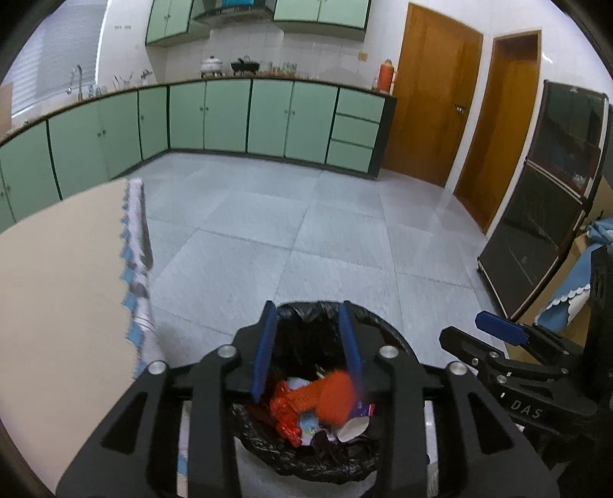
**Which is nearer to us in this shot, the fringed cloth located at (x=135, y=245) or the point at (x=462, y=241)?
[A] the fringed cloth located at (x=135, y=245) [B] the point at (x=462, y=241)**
A

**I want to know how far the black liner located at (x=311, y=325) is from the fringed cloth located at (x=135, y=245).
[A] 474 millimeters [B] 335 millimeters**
B

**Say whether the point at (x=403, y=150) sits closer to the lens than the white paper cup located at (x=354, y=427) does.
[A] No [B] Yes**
A

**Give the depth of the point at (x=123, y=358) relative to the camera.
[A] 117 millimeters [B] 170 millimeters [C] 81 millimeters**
A

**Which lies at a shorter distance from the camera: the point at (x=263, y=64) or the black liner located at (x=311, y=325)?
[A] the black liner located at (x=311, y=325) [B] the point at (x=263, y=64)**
A

